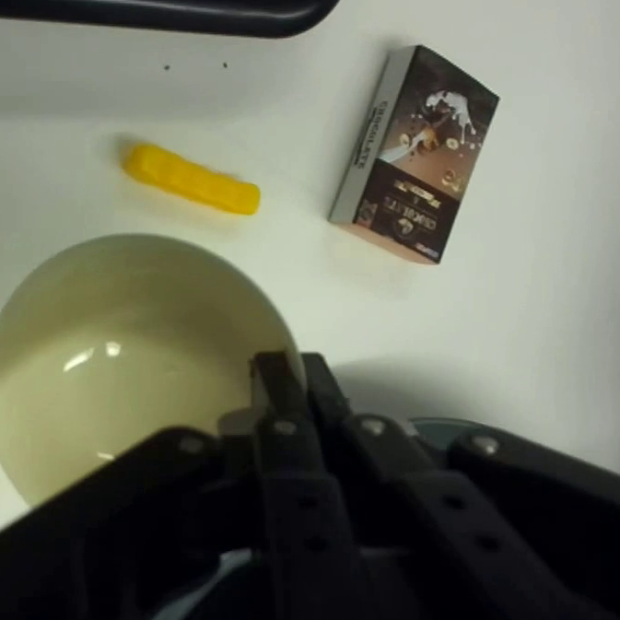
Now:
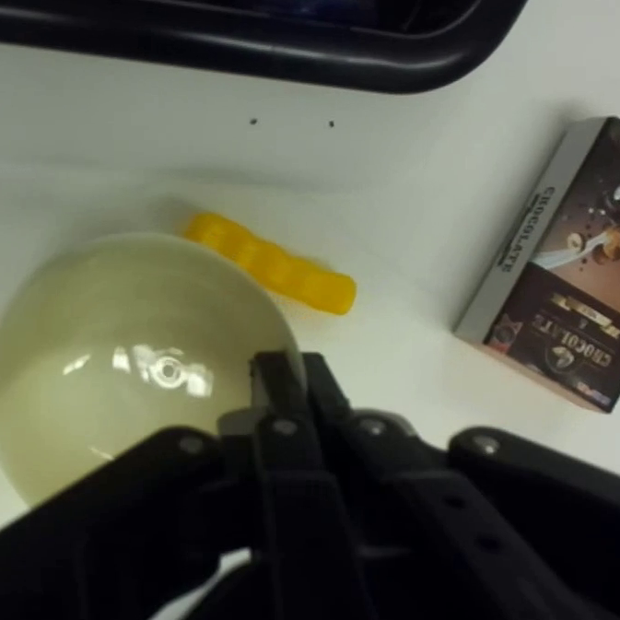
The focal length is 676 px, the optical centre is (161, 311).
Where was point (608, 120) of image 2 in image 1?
[417, 47]
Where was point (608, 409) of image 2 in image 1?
[437, 260]
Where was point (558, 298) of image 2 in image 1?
[398, 183]
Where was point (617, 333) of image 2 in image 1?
[438, 204]
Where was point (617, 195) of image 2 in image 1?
[428, 103]
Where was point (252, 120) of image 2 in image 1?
[166, 66]
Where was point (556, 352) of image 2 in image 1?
[401, 223]
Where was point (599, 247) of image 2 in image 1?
[420, 142]
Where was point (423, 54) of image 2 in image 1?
[289, 6]
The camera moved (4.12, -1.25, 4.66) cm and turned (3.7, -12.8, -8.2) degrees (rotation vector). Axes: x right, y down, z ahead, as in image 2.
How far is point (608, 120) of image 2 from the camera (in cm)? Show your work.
Same point in image 1: (417, 47)
Lens distortion: small
Without the rotation = (417, 47) rotated by (-3.7, 12.8, 8.2) degrees = (638, 121)
Shift in x = 638 − 608 = 30 px
Pixels from centre = 638 − 161 = 477 px
Depth = (focal length × move right − pixels from centre × move ahead) / shift = (676 × 4.12 − 477 × 4.66) / 30 = (2785.12 − 2222.82) / 30 = 562.3 / 30 = 18.7 cm
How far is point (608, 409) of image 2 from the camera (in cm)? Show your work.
Same point in image 1: (437, 260)
Lens distortion: small
Without the rotation = (437, 260) rotated by (-3.7, 12.8, 8.2) degrees = (636, 357)
Shift in y = 357 − 409 = -52 px
Pixels from centre = 357 − 311 = 46 px
Depth = (focal length × move down − pixels from centre × move ahead) / shift = (676 × (-1.25) − 46 × 4.66) / (-52) = (-845 − 214.36) / (-52) = -1059.36 / (-52) = 20.4 cm
